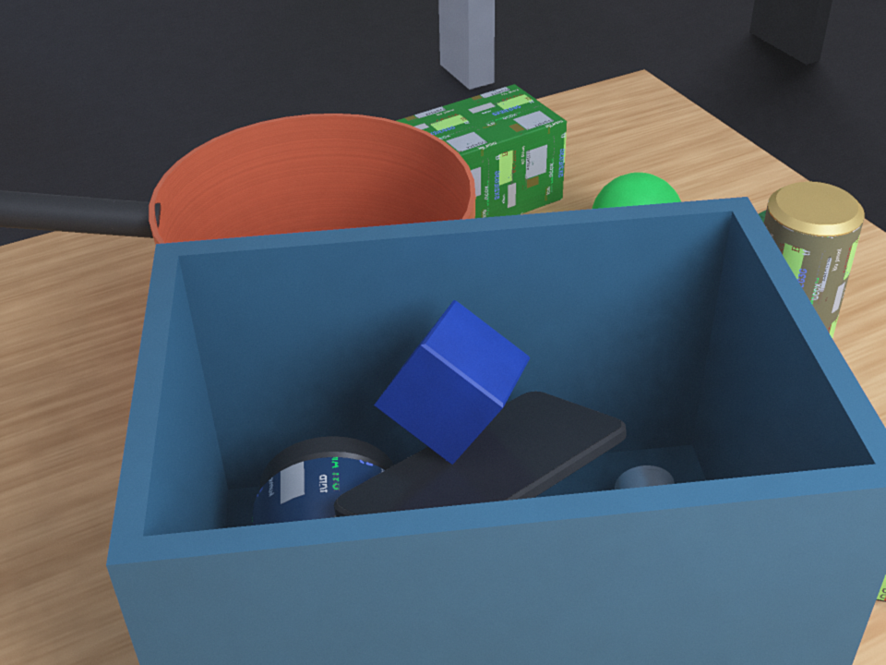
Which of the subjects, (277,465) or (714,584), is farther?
(277,465)

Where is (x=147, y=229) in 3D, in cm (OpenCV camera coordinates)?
(-18.0, -6.3, 67.4)

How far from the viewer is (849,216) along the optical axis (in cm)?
61.6

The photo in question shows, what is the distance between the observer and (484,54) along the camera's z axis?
2497 millimetres

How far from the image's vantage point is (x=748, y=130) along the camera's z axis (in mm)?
2366

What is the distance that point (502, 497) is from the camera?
1.659 ft

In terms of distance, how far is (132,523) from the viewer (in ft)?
1.340

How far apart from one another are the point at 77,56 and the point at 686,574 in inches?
102.37

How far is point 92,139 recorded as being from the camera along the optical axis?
7.871 ft

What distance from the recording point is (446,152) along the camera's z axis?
2.373 feet

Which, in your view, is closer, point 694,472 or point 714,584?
point 714,584

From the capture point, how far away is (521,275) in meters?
0.570

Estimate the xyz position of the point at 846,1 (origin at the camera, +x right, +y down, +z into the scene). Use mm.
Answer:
(1045, -856, 2867)

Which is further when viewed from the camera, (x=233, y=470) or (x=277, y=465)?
(x=233, y=470)

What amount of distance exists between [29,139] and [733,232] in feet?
7.047

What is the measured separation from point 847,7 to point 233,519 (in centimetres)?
266.2

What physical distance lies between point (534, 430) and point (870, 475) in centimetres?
18.2
